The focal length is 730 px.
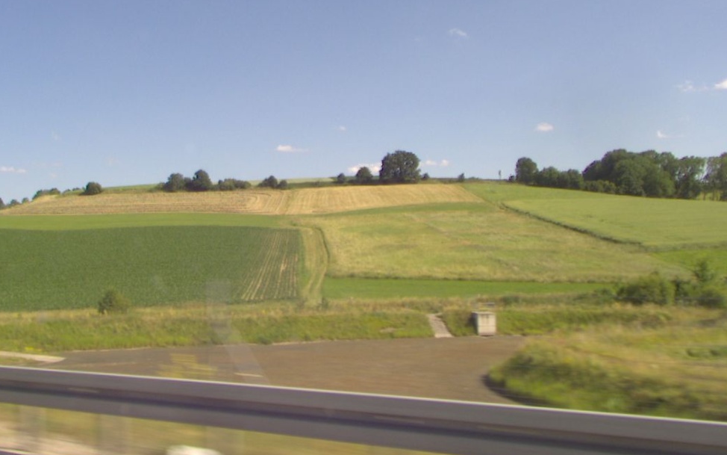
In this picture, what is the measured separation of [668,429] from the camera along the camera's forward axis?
35787 mm

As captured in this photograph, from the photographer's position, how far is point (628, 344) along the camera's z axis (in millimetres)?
58848

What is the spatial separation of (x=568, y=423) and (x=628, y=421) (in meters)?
3.64

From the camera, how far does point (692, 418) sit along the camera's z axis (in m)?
35.2

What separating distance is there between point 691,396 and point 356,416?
55.8 feet

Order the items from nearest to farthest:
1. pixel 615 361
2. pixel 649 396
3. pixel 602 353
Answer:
pixel 649 396 < pixel 615 361 < pixel 602 353

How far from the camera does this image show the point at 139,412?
517 cm

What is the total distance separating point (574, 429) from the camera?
130 ft

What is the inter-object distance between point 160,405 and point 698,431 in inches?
1333

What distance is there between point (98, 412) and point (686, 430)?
34372mm

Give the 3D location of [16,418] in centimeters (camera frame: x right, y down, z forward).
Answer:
(-330, 174, 654)

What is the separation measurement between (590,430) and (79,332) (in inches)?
2163

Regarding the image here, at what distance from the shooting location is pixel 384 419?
4148cm

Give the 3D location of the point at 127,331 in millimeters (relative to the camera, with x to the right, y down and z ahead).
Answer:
(-25744, 10811, 76545)

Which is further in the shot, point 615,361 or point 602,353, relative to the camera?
point 602,353

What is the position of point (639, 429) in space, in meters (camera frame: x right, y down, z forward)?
(13.15, 9.45, 37.06)

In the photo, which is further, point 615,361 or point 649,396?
point 615,361

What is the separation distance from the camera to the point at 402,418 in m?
42.1

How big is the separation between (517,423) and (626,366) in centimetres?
737

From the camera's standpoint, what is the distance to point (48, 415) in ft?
22.1

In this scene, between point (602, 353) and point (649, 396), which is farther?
point (602, 353)

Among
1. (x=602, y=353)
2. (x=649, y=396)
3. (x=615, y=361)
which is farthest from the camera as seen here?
(x=602, y=353)

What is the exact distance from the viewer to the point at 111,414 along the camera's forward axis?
527 cm
